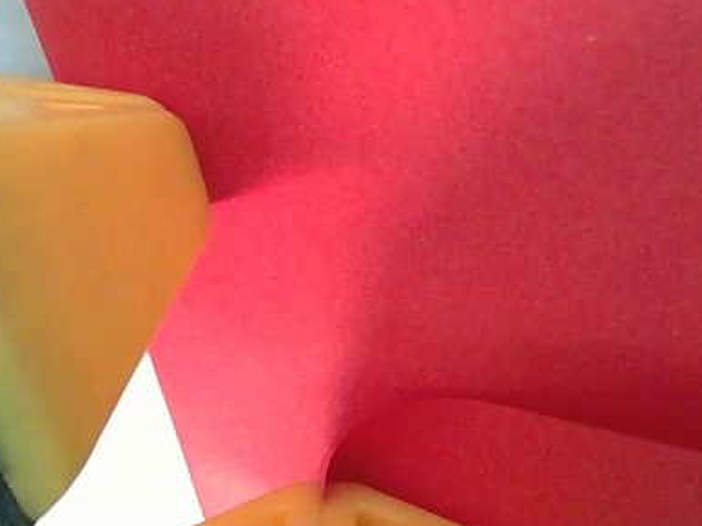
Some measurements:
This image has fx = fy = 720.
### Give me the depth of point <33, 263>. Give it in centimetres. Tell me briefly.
It's 5.2 cm away.

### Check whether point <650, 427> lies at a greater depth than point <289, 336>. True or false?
false

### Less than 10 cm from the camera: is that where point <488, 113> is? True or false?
true

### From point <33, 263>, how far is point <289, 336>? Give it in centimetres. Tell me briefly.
Around 4.3 cm, point to point.

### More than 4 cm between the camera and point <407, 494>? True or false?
true

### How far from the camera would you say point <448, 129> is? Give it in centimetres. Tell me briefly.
Depth: 7.1 cm.

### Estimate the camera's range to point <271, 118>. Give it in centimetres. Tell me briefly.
That's 8.0 cm.

